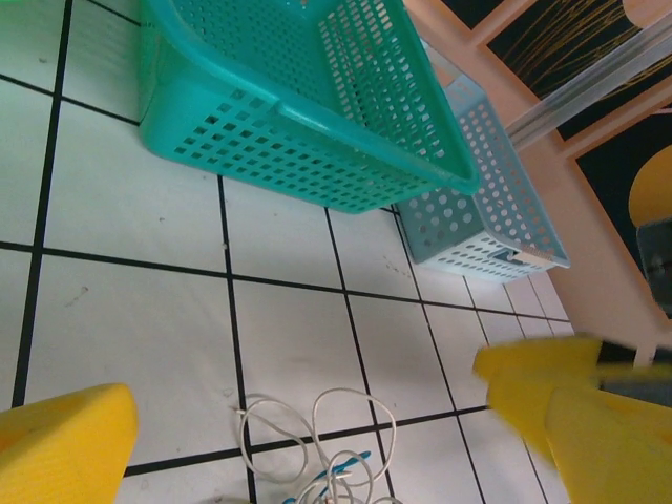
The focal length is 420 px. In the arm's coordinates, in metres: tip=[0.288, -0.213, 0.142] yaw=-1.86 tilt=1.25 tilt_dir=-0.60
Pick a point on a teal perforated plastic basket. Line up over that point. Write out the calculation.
Teal perforated plastic basket: at (294, 116)
Going straight down, the gripper lands at: (124, 483)
Offset right in the image ≈ -0.004 m
Offset up in the image ≈ 0.142 m
Image right, in the arm's axes = (cos(yaw), sin(yaw)) = (cos(-1.86), sin(-1.86)) = (-0.285, -0.958)
Image up, in the arm's axes = (-sin(yaw), cos(yaw)) = (0.958, -0.285)
Move = offset right × image right + offset up × image up = -0.004 × (-0.285, -0.958) + 0.142 × (0.958, -0.285) = (0.137, -0.037) m
Goal = tip + move = (0.288, -0.213) + (0.137, -0.037) = (0.425, -0.250) m
Length of the move = √(0.137² + (-0.037)²) = 0.142 m
Lined up before the move (within 0.02 m)? 0.142 ≥ 0.02, so no
